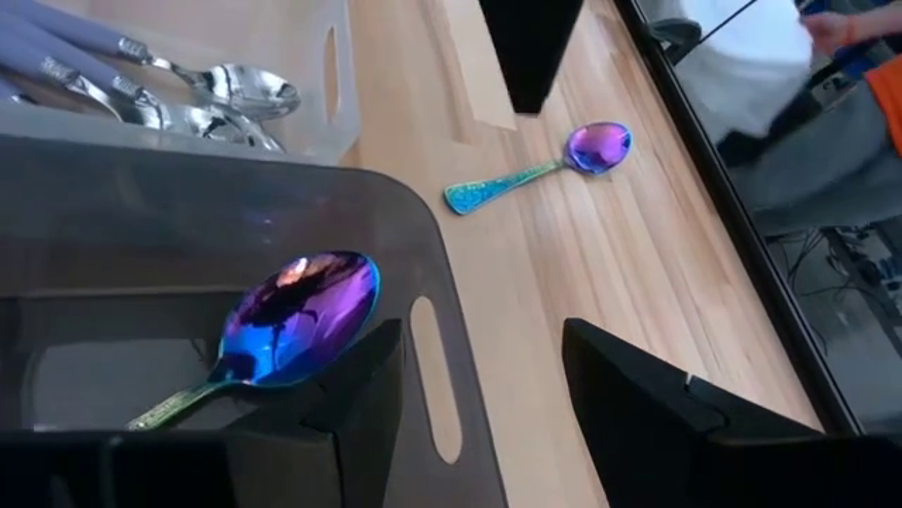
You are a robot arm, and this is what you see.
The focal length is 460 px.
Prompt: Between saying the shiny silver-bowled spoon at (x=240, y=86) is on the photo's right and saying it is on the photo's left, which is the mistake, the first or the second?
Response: The first

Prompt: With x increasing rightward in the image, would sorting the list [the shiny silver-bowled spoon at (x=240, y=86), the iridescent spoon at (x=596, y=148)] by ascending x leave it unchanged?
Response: Yes

